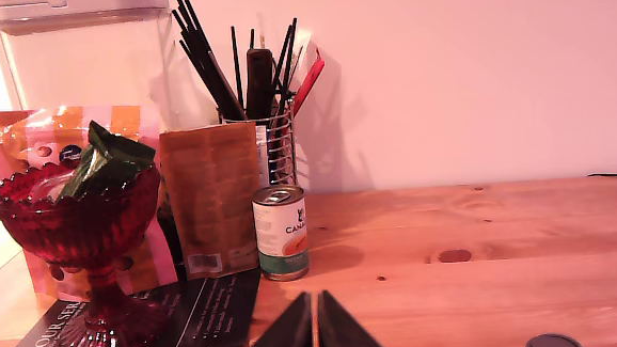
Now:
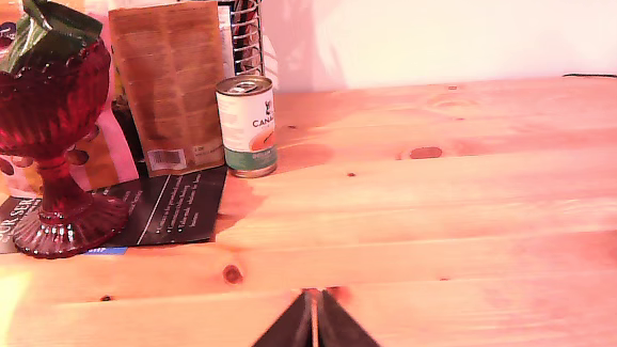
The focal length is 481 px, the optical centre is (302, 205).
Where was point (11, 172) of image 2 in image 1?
[61, 277]
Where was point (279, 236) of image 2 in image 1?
hidden
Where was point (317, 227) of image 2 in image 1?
hidden
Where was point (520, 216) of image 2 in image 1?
[553, 324]
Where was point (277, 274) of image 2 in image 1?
out of view
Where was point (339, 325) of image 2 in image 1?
on the gripper
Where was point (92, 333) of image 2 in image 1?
out of view
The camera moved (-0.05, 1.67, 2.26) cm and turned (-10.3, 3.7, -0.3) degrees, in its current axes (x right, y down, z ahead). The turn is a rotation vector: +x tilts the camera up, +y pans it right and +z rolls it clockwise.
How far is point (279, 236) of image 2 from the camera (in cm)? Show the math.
In image 1: hidden, so can't triangulate
Estimated depth ≈ 40.3 cm
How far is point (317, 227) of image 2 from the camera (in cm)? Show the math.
In image 1: hidden, so can't triangulate
Estimated depth ≈ 40.9 cm
